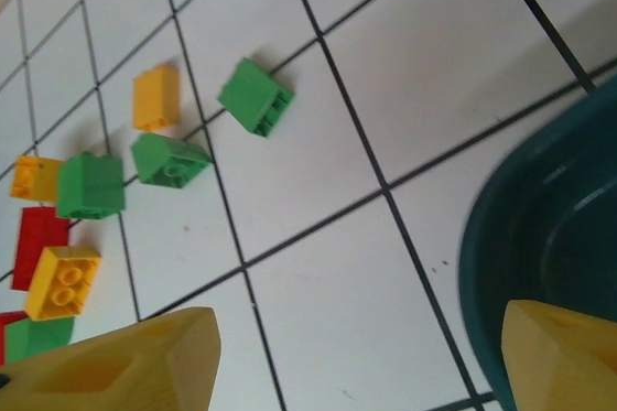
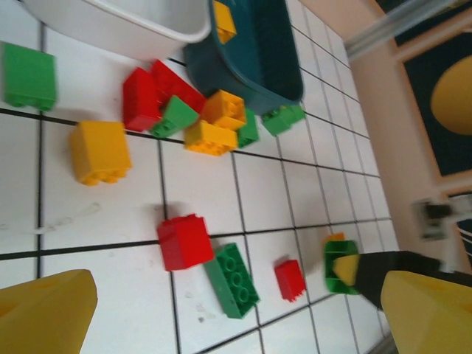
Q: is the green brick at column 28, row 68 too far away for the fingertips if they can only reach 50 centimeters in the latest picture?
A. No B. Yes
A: A.
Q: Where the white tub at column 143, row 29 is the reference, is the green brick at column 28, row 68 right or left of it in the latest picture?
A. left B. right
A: A.
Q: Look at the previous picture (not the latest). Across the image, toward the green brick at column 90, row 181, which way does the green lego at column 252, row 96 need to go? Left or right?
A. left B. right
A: A.
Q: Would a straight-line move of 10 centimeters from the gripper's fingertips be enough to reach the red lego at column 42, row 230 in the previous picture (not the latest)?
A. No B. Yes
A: A.
